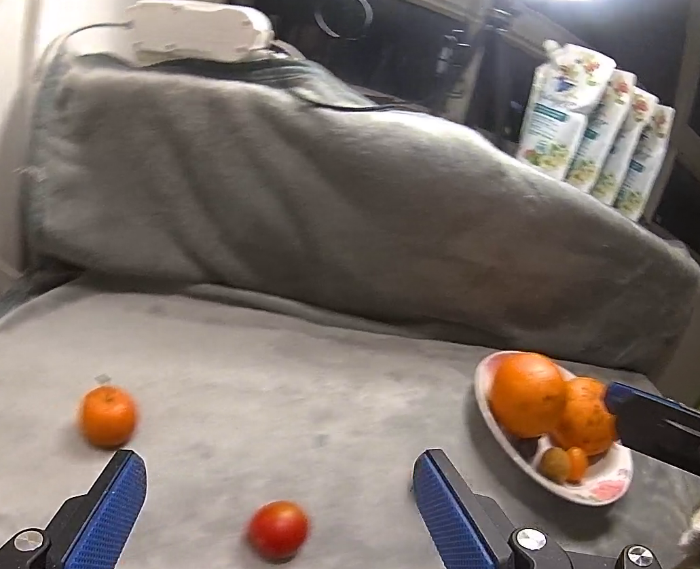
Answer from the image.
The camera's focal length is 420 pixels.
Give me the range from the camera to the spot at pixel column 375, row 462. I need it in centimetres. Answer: 26.4 centimetres.
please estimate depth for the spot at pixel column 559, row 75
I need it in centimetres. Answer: About 53.3 centimetres.
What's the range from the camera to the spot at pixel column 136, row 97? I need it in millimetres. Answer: Close to 280 millimetres.
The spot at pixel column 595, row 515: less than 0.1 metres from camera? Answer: Nope.
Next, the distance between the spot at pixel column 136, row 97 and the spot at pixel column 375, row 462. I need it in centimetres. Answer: Estimated: 33.2 centimetres.
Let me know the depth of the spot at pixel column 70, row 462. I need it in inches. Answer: Roughly 7.3 inches.
